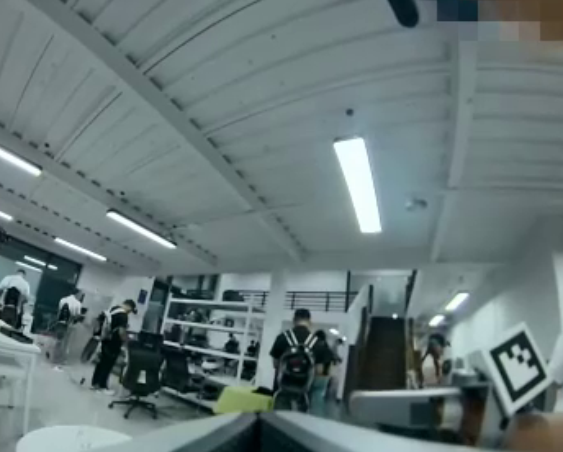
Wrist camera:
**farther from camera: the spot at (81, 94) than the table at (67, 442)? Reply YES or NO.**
YES

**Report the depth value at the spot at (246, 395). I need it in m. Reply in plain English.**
The spot at (246, 395) sits 2.424 m from the camera.

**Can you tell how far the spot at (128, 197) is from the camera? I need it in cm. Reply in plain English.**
In this image, the depth of the spot at (128, 197) is roughly 340.3 cm.

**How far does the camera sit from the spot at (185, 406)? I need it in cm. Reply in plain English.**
The spot at (185, 406) sits 308.1 cm from the camera.

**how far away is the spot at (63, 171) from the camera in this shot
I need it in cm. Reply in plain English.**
The spot at (63, 171) sits 266.0 cm from the camera.

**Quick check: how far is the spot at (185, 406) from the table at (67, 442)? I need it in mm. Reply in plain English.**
From the spot at (185, 406) to the table at (67, 442) it is 3431 mm.

